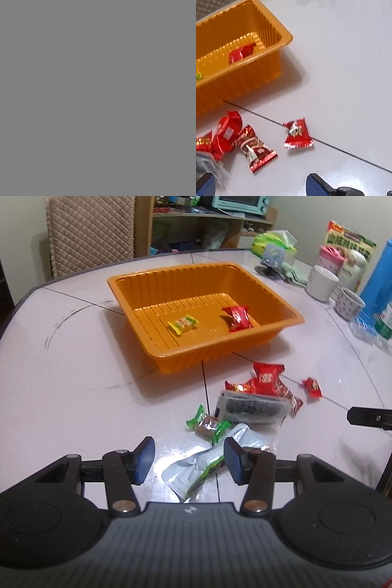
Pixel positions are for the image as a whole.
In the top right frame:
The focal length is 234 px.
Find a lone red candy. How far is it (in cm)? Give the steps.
Position in the image: (297, 134)
Edge pixels: (297, 119), (299, 148)
Apparent size = √((299 - 297)² + (148 - 119)²) = 29 px
True size ≈ 3.3 cm
Depth = focal length · true size / apparent size = 234 · 3.3 / 29 = 26.6 cm
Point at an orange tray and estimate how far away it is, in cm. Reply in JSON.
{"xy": [211, 97], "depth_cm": 33.9}
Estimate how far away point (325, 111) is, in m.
0.28
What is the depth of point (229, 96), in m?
0.35
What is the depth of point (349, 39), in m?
0.35
